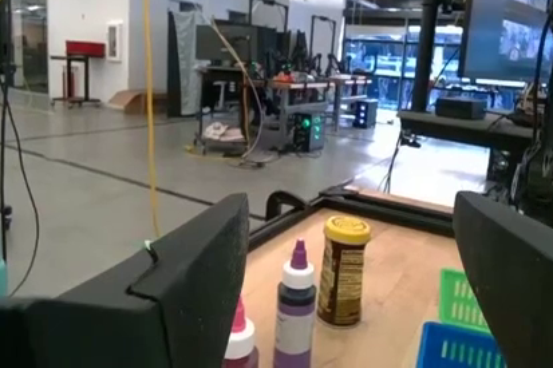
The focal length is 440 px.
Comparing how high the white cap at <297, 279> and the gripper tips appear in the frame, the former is lower.
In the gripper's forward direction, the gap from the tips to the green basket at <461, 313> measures 24.0 centimetres.
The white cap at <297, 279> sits 28.1 centimetres from the gripper's fingertips.
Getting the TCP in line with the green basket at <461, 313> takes 13.8 centimetres to the right and 25.6 centimetres down.
